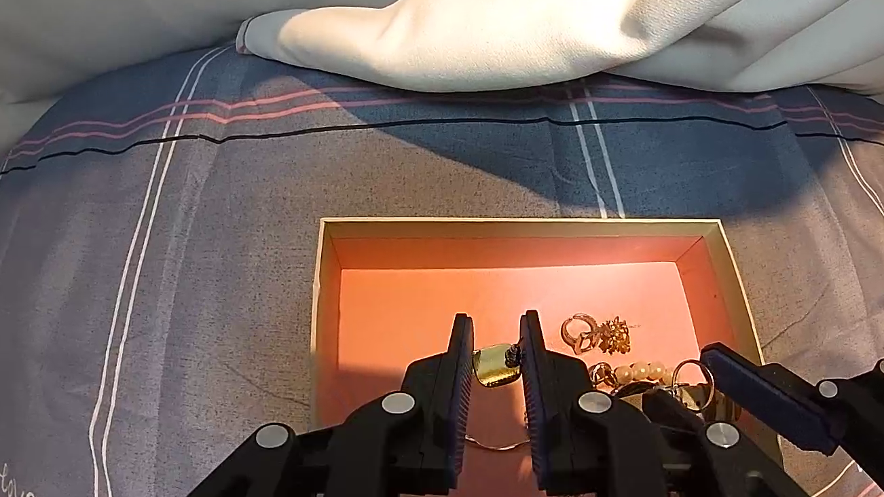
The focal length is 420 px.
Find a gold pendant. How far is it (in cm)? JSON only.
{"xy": [497, 366], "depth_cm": 11.8}
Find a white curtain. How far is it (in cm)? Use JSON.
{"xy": [499, 32], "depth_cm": 17.0}
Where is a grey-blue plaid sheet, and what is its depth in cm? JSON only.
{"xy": [159, 236], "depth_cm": 20.1}
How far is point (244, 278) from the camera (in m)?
0.197
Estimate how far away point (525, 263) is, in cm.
21.9
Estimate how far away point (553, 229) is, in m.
0.190
